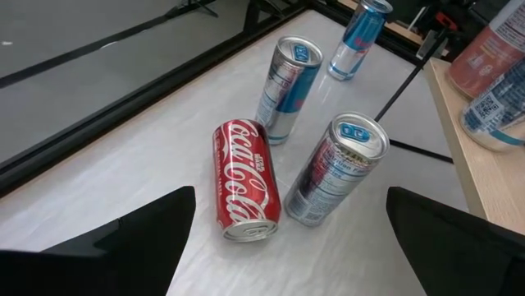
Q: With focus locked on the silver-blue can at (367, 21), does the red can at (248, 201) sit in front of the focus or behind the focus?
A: in front of the focus
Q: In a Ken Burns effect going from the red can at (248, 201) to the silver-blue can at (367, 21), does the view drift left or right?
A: right
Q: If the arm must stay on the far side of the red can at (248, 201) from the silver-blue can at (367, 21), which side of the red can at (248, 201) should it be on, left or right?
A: left
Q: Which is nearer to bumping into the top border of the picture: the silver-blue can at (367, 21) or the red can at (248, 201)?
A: the silver-blue can
